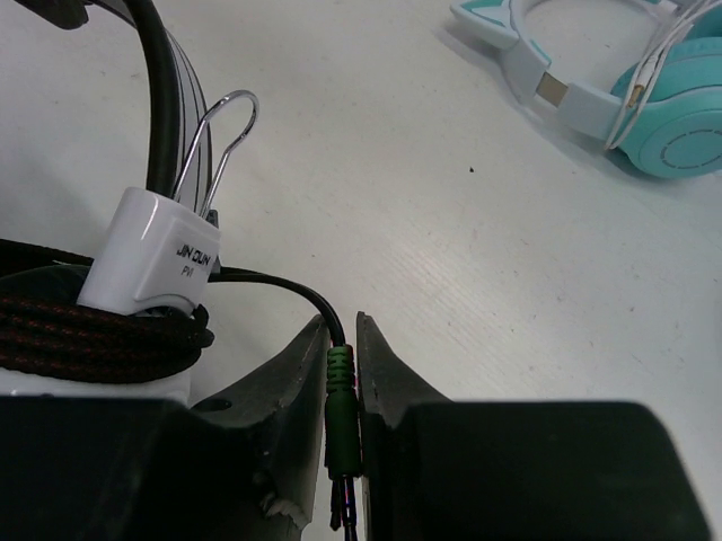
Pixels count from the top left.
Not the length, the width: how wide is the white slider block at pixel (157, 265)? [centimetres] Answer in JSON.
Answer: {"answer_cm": 2.9}
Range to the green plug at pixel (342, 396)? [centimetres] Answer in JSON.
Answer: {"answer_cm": 11.7}
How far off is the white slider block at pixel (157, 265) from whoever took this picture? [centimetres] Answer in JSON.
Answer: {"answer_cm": 11.2}
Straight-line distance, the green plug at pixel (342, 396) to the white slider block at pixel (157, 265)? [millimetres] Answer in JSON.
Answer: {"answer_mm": 58}
